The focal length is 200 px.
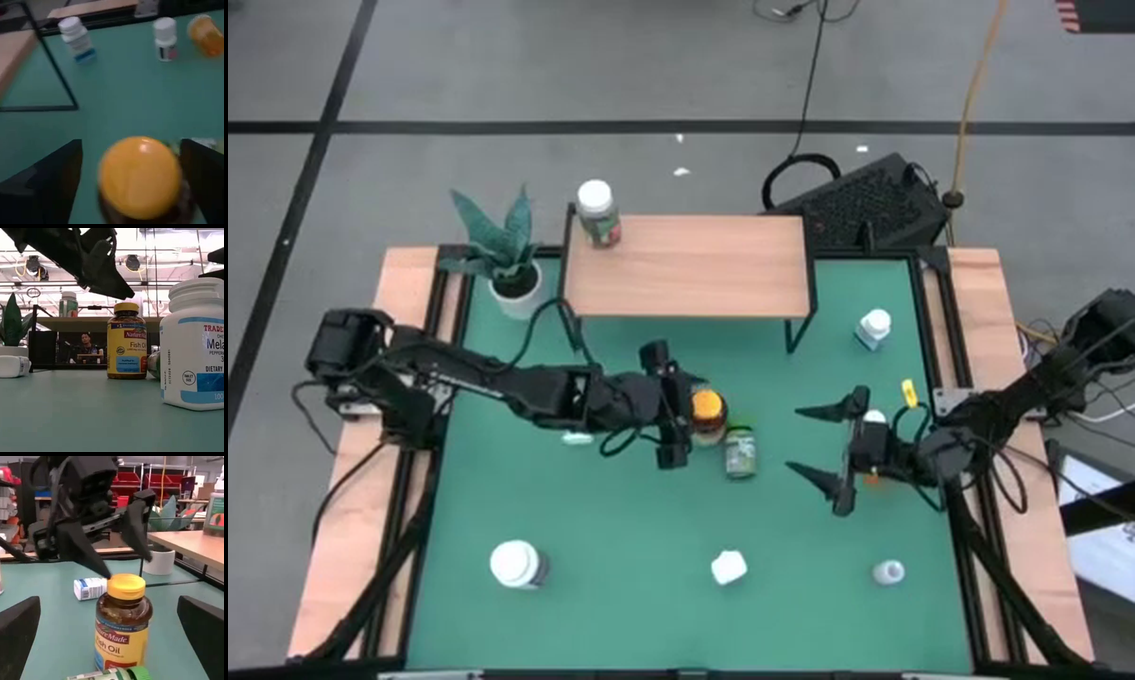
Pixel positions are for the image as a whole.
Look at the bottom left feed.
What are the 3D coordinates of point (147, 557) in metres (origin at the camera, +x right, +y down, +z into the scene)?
(0.043, -0.013, 0.255)

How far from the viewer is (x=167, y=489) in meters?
3.900

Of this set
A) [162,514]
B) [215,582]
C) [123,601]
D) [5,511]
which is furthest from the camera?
[5,511]

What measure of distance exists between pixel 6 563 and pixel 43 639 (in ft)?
1.314

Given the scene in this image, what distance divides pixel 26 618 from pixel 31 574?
52.3cm

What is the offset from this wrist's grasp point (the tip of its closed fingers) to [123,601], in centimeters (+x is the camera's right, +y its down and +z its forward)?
(1.4, 2.0, 12.5)

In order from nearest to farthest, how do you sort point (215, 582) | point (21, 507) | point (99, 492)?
point (99, 492)
point (215, 582)
point (21, 507)

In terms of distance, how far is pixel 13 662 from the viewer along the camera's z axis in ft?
0.242

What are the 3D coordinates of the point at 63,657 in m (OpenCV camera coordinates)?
(-0.074, 0.138, 0.300)

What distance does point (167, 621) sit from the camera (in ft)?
1.349

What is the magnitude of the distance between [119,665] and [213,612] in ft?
0.633

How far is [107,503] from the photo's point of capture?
0.277 meters

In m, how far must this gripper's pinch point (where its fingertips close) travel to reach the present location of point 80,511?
0.184

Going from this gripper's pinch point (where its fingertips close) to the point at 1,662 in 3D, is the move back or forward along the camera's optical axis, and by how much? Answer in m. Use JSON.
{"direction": "back", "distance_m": 0.045}

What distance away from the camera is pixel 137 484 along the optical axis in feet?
13.253

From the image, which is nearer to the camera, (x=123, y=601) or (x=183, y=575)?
(x=123, y=601)

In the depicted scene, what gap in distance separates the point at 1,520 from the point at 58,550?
282.3 centimetres

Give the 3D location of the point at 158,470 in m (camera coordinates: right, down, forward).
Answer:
(0.928, -1.981, 4.190)

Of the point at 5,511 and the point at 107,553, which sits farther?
the point at 5,511

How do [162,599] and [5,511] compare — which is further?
[5,511]

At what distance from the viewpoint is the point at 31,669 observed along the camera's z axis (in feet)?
0.897

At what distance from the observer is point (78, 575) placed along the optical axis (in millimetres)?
585

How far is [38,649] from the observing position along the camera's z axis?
31.0 cm

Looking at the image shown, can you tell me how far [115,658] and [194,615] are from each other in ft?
0.578

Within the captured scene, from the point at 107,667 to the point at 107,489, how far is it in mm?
234

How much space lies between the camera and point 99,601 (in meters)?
0.255

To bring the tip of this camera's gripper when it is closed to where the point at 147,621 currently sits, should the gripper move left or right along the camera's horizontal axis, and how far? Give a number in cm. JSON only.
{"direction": "right", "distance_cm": 4.3}
